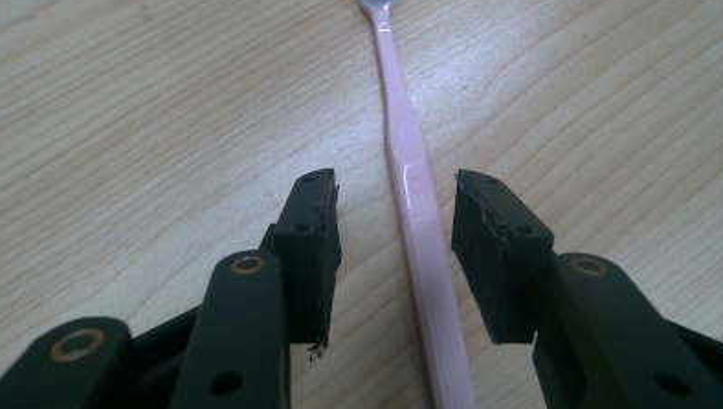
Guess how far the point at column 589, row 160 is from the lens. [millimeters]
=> 139 mm.
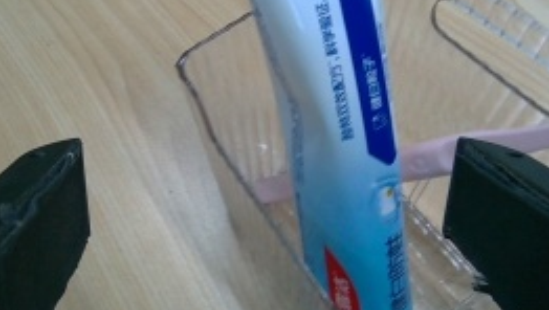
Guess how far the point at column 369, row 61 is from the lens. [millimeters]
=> 133 mm.
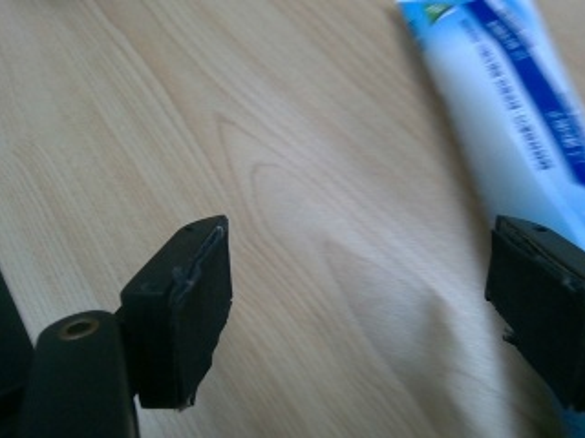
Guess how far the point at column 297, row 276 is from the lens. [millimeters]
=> 140 mm.
